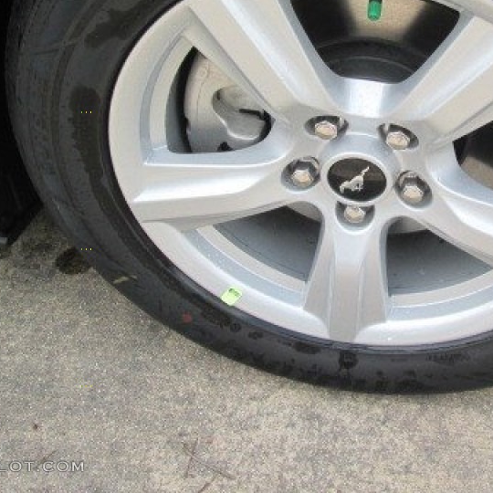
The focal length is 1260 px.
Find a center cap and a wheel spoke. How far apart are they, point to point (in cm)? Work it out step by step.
Center cap: at (357, 180), depth ≈ 119.6 cm
Wheel spoke: at (474, 78), depth ≈ 109.9 cm
Offset across the image ≈ 13.7 cm
Depth offset = 119.6 - 109.9 = 9.7 cm
Distance = sqrt(offset across the image^2 + depth offset^2) = sqrt(13.7^2 + 9.7^2) = 16.8 cm
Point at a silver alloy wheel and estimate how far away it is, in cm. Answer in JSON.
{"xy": [349, 255], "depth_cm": 123.4}
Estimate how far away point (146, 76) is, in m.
1.137
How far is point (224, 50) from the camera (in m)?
1.115
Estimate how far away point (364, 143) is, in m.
1.167
